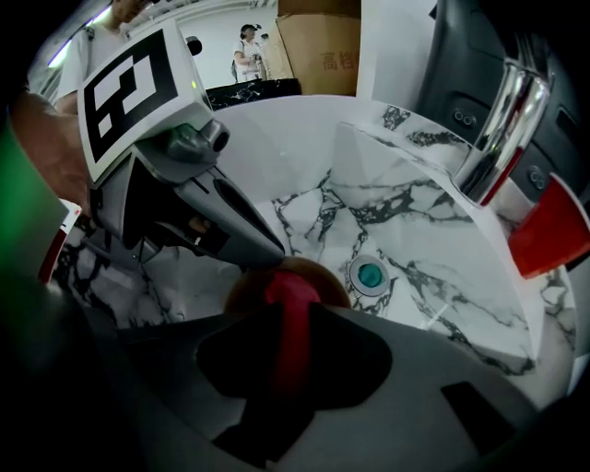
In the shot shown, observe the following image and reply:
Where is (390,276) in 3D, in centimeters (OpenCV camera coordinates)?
(13.8, 5.9, 17.6)

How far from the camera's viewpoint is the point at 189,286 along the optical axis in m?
0.172

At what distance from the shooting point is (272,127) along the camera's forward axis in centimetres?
16.7

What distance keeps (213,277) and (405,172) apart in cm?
27.7

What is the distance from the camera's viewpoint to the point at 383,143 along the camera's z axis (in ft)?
0.438

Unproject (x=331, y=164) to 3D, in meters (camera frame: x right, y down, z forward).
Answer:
(0.069, -0.139, 0.251)

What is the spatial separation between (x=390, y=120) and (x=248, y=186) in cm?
27.0

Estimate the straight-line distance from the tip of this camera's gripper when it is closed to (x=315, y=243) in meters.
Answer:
0.118

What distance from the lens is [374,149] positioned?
145 millimetres

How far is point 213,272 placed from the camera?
186 millimetres

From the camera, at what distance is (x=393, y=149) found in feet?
0.407

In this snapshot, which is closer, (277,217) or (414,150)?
(414,150)

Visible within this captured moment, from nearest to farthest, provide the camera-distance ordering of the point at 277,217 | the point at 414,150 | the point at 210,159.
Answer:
the point at 210,159, the point at 414,150, the point at 277,217

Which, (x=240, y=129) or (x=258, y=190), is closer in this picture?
(x=240, y=129)

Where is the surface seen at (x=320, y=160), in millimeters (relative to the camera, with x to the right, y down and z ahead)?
(45, -138, 237)

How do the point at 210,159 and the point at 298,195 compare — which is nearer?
the point at 210,159

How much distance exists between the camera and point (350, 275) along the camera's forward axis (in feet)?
0.596

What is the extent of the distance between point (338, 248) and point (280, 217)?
0.113m

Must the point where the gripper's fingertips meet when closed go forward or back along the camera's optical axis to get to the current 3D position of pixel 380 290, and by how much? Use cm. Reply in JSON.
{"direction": "forward", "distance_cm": 5.9}

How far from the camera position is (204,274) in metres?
0.183

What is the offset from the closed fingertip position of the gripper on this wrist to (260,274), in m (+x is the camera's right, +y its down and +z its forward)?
(-0.026, -0.016, 0.020)

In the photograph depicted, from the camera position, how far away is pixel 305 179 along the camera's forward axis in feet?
0.859

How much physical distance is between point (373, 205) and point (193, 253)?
0.971 feet

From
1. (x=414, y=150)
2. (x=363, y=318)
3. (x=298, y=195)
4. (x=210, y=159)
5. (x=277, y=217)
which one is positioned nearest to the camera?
(x=363, y=318)

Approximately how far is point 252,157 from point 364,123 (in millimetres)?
196

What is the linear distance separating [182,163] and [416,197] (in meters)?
0.201

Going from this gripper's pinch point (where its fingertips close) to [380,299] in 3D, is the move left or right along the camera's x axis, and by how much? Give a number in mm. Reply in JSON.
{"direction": "right", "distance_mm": 119}
